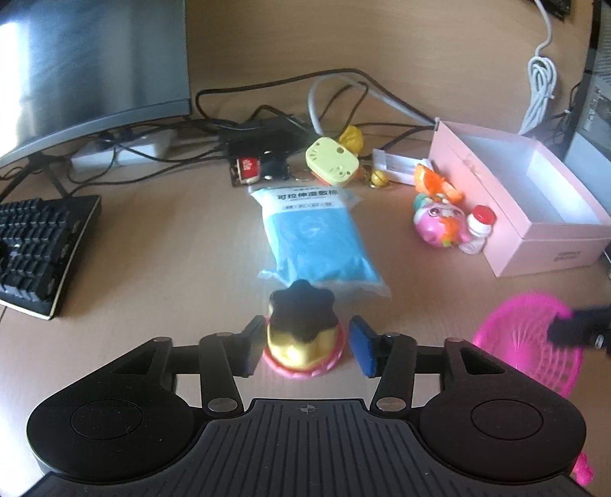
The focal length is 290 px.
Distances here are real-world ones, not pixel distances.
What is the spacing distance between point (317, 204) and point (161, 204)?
18.3 cm

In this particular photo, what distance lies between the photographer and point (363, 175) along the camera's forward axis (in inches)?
12.47

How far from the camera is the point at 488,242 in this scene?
0.794 feet

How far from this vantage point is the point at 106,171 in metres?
0.333

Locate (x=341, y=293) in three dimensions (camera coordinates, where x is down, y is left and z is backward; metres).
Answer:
(0.026, -0.023, -0.219)

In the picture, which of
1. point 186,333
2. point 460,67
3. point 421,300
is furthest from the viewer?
point 460,67

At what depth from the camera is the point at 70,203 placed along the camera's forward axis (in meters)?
0.222

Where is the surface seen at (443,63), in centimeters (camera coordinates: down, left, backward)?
(-28.7, -19.3, -31.8)

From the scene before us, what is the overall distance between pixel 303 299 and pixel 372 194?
195mm

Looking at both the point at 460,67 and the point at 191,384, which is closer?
the point at 191,384

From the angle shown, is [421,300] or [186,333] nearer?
[186,333]

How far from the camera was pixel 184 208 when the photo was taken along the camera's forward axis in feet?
0.927

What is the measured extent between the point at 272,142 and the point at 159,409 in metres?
0.337

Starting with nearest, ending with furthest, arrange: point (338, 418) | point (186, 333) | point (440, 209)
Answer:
1. point (338, 418)
2. point (186, 333)
3. point (440, 209)

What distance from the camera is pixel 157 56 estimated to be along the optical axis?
19.7 cm

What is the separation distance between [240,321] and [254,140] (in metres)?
0.232

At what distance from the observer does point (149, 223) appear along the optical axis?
266 millimetres

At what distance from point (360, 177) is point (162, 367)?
29.2cm

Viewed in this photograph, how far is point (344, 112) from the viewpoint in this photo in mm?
387

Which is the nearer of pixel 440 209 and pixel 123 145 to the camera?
pixel 440 209

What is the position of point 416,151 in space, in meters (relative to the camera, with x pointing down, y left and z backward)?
(-0.158, -0.153, -0.382)

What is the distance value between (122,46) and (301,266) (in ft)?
0.937

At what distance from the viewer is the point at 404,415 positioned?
61mm
